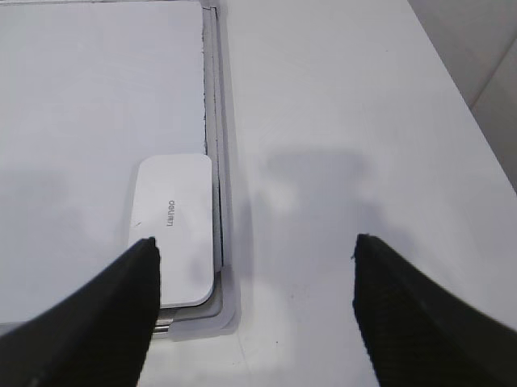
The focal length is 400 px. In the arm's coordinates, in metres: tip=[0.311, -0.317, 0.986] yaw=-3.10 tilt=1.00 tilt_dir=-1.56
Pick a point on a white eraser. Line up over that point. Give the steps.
White eraser: at (175, 230)
Spot straight below the gripper: (240, 361)
Offset right in the picture ≈ -0.050 m
Offset up in the picture ≈ 0.083 m
Picture right, in the arm's axes = (cos(yaw), sin(yaw)) = (cos(-3.10), sin(-3.10)) = (-0.999, -0.042)
Picture up, in the arm's axes = (-sin(yaw), cos(yaw)) = (0.042, -0.999)
Move = offset right × picture right + offset up × picture up = -0.050 × (-0.999, -0.042) + 0.083 × (0.042, -0.999) = (0.053, -0.081) m
New position = tip + move = (0.311, -0.317) + (0.053, -0.081) = (0.364, -0.398) m
Distance to move = √(0.053² + (-0.081)²) = 0.097 m
Lined up before moving (within 0.02 m)? 0.097 ≥ 0.02, so no
